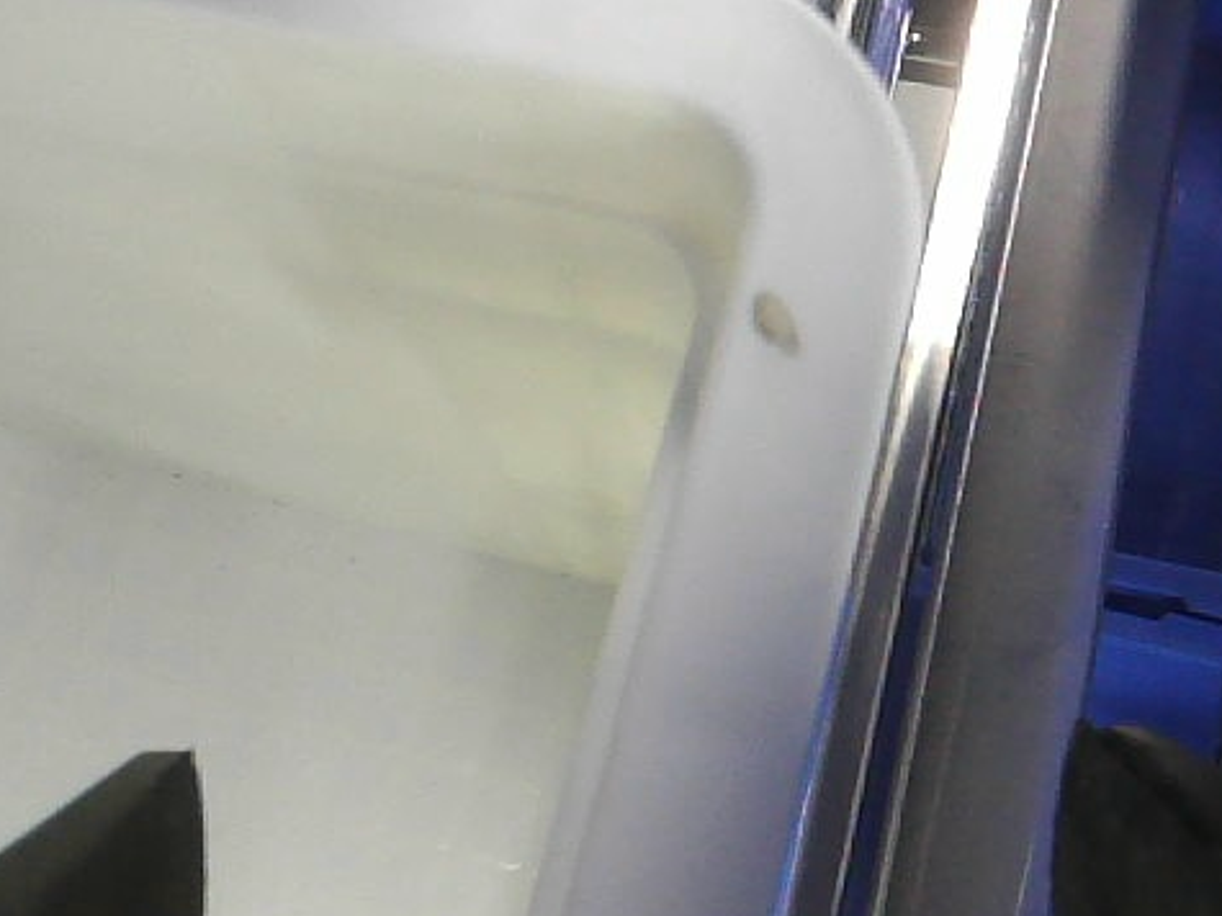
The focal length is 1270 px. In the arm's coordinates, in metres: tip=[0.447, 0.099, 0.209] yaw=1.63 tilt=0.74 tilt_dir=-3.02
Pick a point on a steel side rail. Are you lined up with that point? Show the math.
Steel side rail: pixel (978, 562)
Spot straight below the gripper: (642, 809)
Error right in the picture ≈ 0.070 m
Error up in the picture ≈ 0.074 m
Picture right, in the arm's axes = (cos(yaw), sin(yaw)) = (cos(1.63), sin(1.63)) = (-0.059, 0.998)
Picture up, in the arm's axes = (-sin(yaw), cos(yaw)) = (-0.998, -0.059)
Move = error right × picture right + error up × picture up = 0.070 × (-0.059, 0.998) + 0.074 × (-0.998, -0.059) = (-0.078, 0.065) m
New position = tip + move = (0.447, 0.099) + (-0.078, 0.065) = (0.369, 0.164) m
Distance to move = √((-0.078)² + 0.065²) = 0.102 m
Lined up (within 0.02 m)? 0.102 ≥ 0.02, so no
